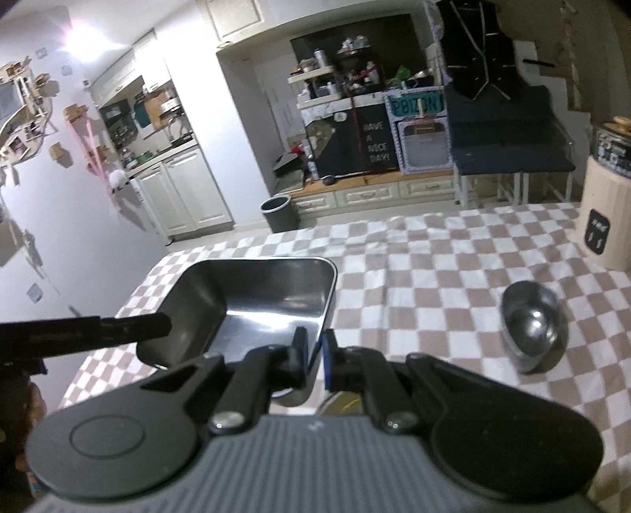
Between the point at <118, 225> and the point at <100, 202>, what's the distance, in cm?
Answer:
It comes to 13.4 cm.
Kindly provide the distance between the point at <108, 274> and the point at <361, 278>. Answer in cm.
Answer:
My estimate is 106.2 cm.
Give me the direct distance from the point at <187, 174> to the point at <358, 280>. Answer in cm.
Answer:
I get 231.1 cm.
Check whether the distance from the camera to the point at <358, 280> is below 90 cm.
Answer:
Yes.
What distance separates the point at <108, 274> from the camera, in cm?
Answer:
98.3 cm, roughly.
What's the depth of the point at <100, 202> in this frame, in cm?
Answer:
The camera is 94.7 cm from the point at <100, 202>.
